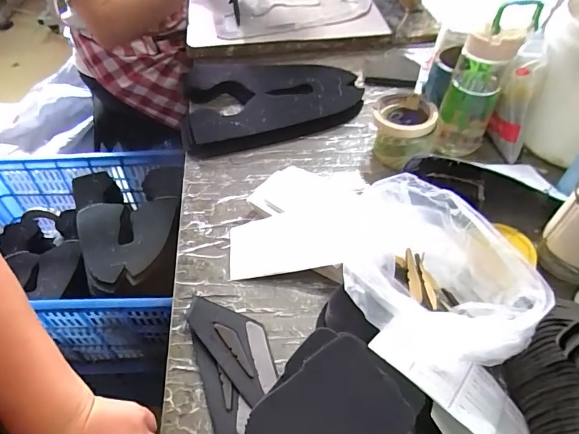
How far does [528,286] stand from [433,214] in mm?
122

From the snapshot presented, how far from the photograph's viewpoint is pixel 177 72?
3.231ft

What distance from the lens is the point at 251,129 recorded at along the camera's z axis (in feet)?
2.275

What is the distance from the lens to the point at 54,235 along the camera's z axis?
1110 mm

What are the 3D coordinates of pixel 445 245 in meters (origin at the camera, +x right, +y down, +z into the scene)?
(0.173, 0.031, 0.490)

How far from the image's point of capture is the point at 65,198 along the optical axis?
1.024m

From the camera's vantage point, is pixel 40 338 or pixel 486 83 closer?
pixel 40 338

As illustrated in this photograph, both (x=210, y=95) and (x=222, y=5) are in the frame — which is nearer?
(x=210, y=95)

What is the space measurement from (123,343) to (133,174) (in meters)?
0.395

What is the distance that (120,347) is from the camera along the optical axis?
0.863m

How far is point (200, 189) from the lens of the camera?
2.076ft

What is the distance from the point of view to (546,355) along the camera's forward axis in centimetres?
41.6

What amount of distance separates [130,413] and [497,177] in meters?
0.574

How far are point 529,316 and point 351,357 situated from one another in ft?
0.538

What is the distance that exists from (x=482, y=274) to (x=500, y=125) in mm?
301

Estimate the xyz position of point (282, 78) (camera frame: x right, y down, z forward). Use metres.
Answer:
(-0.017, -0.262, 0.777)

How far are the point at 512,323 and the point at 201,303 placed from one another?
31.8cm

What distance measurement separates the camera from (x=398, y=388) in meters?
0.390

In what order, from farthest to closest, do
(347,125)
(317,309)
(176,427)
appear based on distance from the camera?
(347,125)
(317,309)
(176,427)

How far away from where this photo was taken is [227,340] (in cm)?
46.8

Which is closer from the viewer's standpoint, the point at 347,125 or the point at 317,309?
the point at 317,309

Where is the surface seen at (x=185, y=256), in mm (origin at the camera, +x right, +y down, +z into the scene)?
(-143, 55, 551)

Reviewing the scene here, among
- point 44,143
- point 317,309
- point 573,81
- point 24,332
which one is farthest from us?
point 44,143
